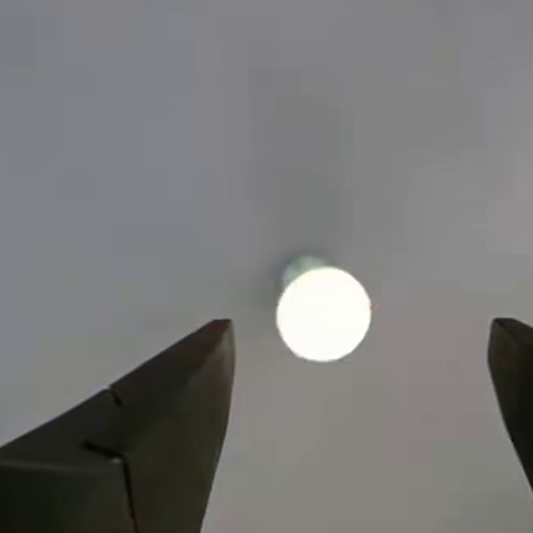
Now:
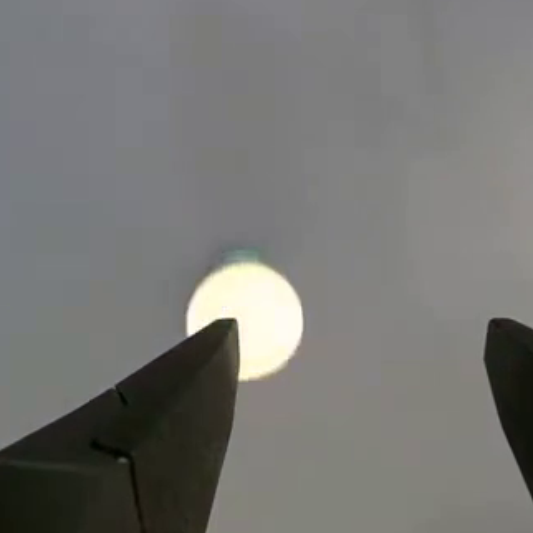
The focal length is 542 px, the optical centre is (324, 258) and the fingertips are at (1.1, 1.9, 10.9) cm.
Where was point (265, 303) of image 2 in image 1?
[336, 304]
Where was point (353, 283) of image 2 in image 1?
[404, 285]
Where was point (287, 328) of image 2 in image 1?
[352, 327]
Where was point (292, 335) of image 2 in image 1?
[357, 333]
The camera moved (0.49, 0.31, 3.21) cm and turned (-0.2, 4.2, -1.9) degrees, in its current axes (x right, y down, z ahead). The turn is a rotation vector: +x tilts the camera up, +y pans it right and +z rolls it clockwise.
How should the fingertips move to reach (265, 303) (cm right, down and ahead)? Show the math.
In image 1: (336, 304)
Lens distortion: small
Corrected for the turn = (336, 304) rotated by (0.2, -4.2, 1.9) degrees = (295, 302)
Parallax in x = 295 - 265 = 30 px
Pixels from centre = 295 - 324 = -29 px
Depth = (focal length * move right - pixels from centre * move ahead) / parallax = (542 * 0.49 - (-29) * 3.21) / 30 = (265.58 - (-93.09)) / 30 = 358.67 / 30 = 12.0 cm
Right of the camera = (x - centre x) * depth / focal length = (265 - 324) * 12.0 / 542 = -1.3 cm
Down from the camera = (y - centre y) * depth / focal length = (303 - 258) * 12.0 / 542 = 1.0 cm
From the fingertips = (right, down, depth) - fingertips = (-1.3, 1.0, 12.0) - (1.1, 1.9, 10.9) = (-2.4, -0.9, 1.1) cm
Between the fingers? maybe
